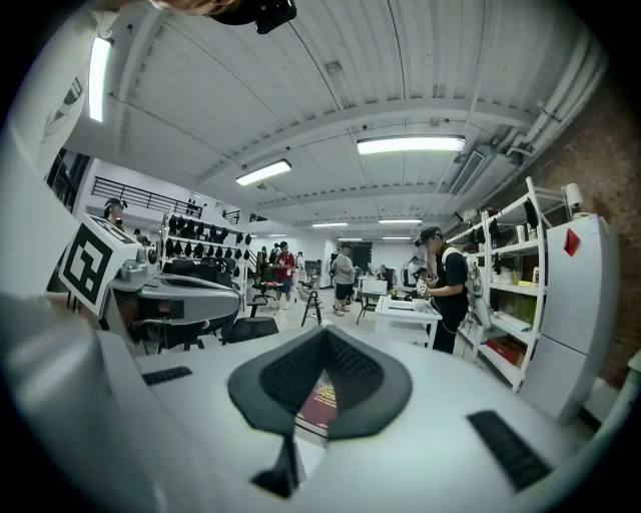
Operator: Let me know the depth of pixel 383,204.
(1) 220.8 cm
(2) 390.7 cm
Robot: 2
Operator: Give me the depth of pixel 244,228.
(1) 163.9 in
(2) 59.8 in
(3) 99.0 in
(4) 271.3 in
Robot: 1
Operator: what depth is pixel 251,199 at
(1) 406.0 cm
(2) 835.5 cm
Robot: 1
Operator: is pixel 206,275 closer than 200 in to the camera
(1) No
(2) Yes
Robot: 2
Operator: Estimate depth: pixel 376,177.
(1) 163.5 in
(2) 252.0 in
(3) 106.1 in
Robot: 3
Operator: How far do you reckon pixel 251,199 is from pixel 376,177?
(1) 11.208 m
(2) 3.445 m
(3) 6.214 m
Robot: 2
